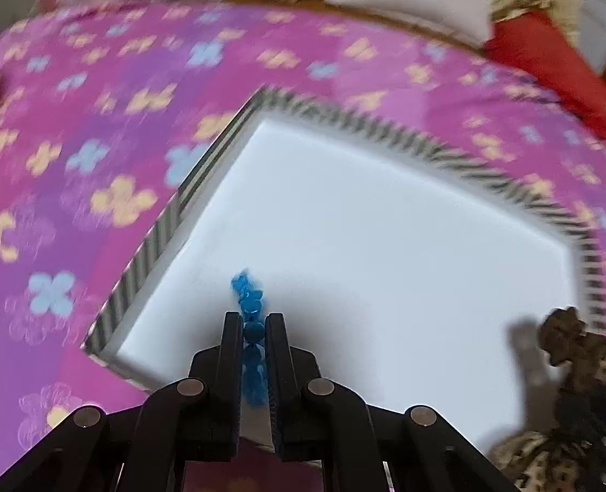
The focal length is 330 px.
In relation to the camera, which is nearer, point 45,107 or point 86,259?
point 86,259

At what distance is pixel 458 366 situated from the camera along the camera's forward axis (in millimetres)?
183

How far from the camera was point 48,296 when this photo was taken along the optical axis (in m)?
0.17

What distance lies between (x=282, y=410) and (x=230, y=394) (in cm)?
1.4

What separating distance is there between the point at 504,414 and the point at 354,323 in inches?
4.93

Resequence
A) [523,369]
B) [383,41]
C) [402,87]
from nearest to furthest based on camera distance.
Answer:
1. [523,369]
2. [402,87]
3. [383,41]

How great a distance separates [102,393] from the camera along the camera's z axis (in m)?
0.14

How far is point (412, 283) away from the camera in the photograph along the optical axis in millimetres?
208

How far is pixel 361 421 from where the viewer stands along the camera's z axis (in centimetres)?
6.9

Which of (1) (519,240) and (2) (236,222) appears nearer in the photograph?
(2) (236,222)

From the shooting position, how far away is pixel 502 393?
17.6 cm

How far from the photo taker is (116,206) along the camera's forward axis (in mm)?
208

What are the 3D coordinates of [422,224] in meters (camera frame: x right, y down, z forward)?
(0.088, -0.015, 0.235)

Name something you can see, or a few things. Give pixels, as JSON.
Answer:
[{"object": "scrunchie", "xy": [572, 340]}, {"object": "blue bead bracelet", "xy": [246, 294]}]

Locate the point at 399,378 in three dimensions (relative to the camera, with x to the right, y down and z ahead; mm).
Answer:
(57, 75, 175)

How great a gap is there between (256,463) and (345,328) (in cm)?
8.9

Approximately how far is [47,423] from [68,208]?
154mm

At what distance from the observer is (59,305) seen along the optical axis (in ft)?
0.54
